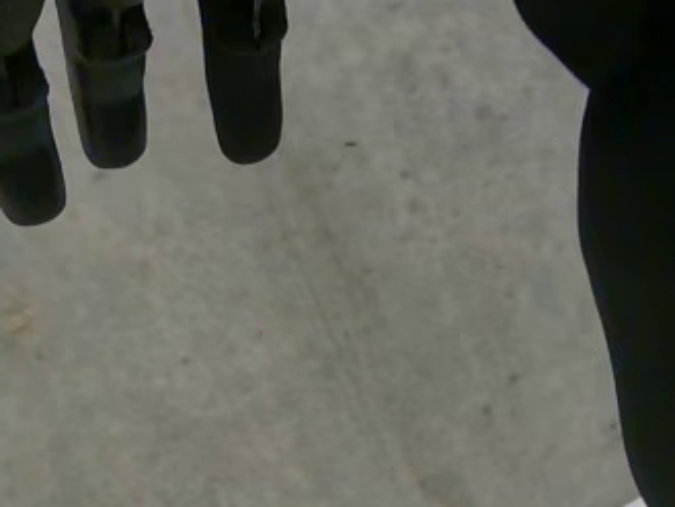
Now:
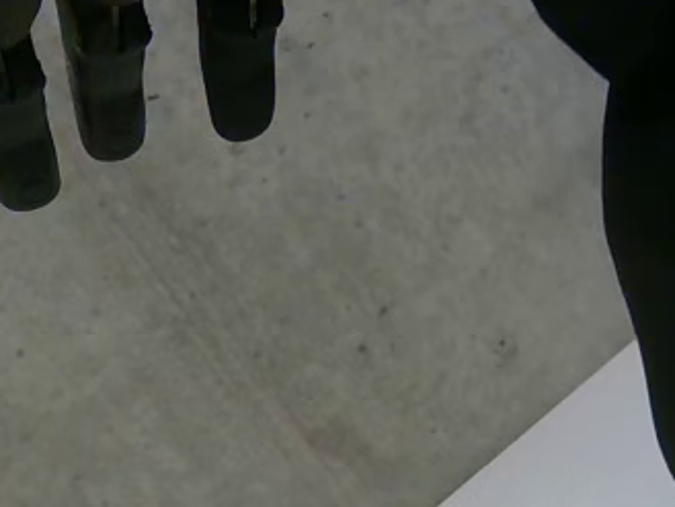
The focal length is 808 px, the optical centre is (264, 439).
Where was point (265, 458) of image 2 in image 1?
[379, 493]
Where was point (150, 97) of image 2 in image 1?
[348, 143]
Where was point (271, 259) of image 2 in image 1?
[424, 314]
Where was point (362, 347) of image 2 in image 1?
[486, 409]
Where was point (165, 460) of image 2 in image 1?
[291, 479]
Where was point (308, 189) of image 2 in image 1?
[472, 255]
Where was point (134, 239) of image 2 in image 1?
[306, 274]
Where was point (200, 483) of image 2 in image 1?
[317, 504]
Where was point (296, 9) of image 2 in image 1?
[499, 79]
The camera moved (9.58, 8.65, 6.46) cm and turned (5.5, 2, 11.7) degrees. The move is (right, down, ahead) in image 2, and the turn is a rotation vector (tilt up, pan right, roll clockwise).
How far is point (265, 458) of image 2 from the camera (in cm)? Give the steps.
Match in image 1: (379, 493)
Lens distortion: small
Corrected for the turn = (379, 493) rotated by (-5.5, -2, -11.7) degrees = (368, 549)
Disparity in x = 368 − 265 = 103 px
Pixels from centre = 368 − 264 = 104 px
Depth = (focal length × move right − pixels from centre × move ahead) / disparity = (808 × 9.58 − 104 × 6.46) / 103 = (7740.64 − 671.84) / 103 = 7068.8 / 103 = 68.6 cm
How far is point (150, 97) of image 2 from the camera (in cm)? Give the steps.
Match in image 1: (348, 143)
Lens distortion: small
Corrected for the turn = (348, 143) rotated by (-5.5, -2, -11.7) degrees = (266, 221)
Disparity in y = 221 − 97 = 124 px
Pixels from centre = 221 − 439 = -218 px
Depth = (focal length × move down − pixels from centre × move ahead) / disparity = (808 × 8.65 − (-218) × 6.46) / 124 = (6989.2 − (-1408.28)) / 124 = 8397.48 / 124 = 67.7 cm
